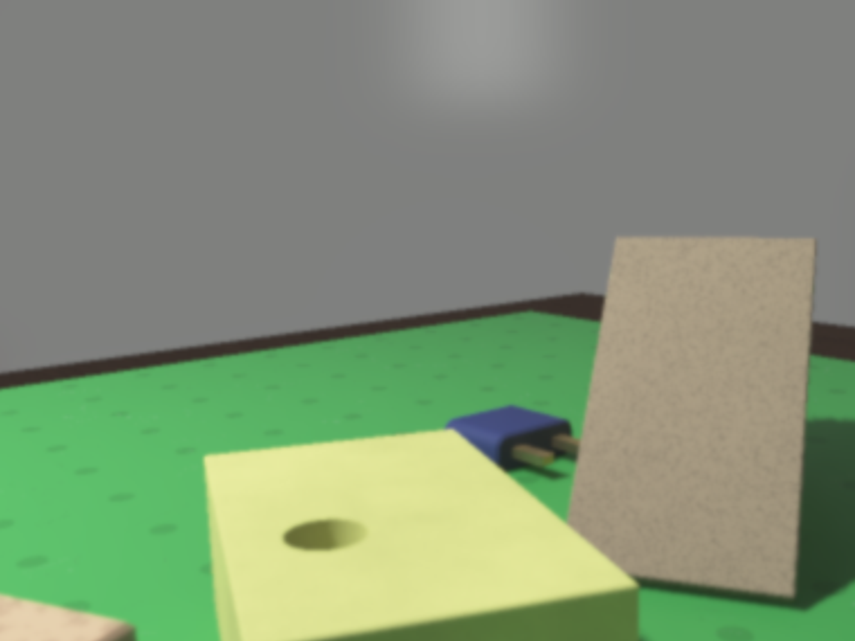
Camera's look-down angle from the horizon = 9 degrees
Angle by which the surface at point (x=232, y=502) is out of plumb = 90 degrees
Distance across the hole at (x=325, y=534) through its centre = 1.9 cm
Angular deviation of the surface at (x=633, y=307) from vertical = 40 degrees
